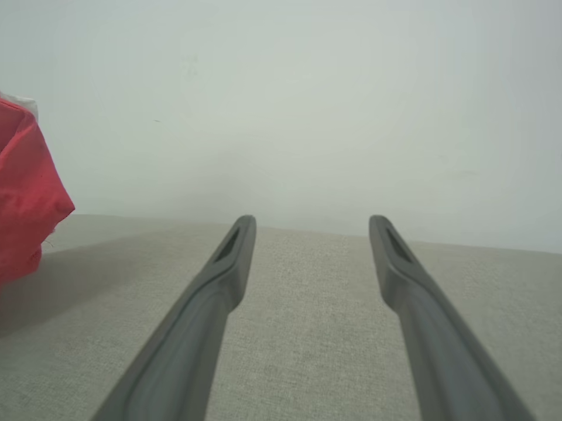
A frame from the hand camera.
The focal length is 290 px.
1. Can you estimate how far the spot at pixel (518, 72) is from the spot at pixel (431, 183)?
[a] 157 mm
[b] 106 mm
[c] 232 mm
[c]
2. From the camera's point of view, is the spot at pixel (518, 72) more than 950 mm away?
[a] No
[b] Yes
[a]
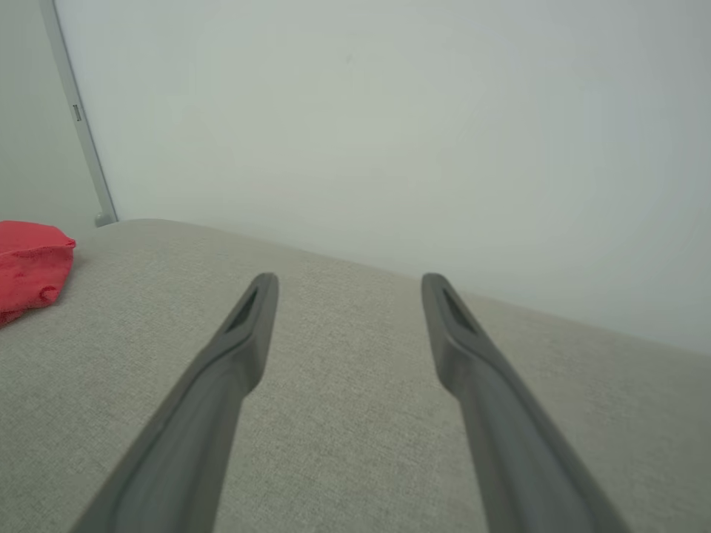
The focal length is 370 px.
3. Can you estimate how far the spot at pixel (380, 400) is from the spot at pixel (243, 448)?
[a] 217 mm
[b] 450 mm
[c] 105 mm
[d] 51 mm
[c]
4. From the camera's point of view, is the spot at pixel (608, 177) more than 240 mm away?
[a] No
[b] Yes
[b]
